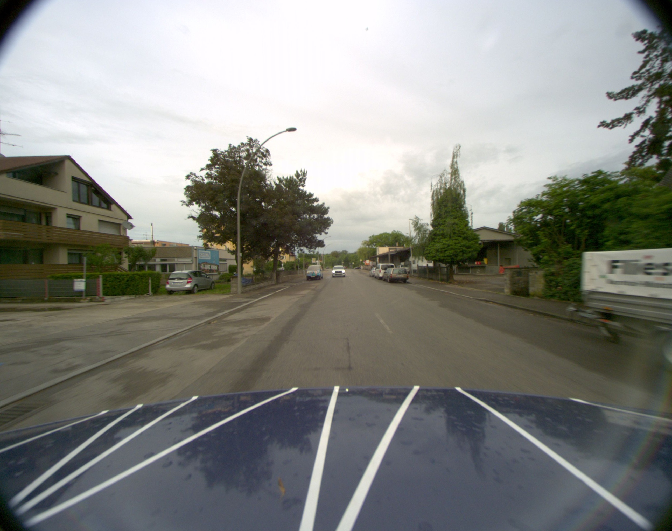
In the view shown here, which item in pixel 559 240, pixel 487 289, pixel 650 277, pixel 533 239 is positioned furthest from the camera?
pixel 487 289

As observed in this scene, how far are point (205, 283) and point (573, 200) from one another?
69.0ft

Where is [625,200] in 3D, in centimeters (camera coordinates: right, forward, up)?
(914, 747, 213)

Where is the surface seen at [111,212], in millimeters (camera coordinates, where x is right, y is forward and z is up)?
(-20175, 21071, 4981)

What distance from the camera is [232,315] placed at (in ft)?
28.9

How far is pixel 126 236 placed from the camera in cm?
2253

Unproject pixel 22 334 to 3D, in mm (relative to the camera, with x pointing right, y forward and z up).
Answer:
(-8689, 6511, -1827)

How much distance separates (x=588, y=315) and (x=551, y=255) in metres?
8.02

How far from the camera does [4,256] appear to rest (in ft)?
50.6

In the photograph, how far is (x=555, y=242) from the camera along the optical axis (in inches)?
497

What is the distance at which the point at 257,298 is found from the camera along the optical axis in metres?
13.1

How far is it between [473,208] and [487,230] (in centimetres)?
1879

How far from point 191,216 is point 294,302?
15766 millimetres

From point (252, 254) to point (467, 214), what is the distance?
20722mm

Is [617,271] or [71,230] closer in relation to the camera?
[617,271]

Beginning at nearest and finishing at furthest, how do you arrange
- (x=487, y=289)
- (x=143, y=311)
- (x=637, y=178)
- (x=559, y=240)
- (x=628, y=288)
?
(x=628, y=288)
(x=143, y=311)
(x=559, y=240)
(x=487, y=289)
(x=637, y=178)

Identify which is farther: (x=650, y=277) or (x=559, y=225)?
(x=559, y=225)

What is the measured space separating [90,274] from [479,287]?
27.4m

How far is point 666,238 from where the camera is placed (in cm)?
604

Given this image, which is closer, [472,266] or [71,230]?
[71,230]

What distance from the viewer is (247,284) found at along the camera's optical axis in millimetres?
16350

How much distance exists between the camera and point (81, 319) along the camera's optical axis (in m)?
8.35

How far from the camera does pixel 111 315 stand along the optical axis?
29.6 feet
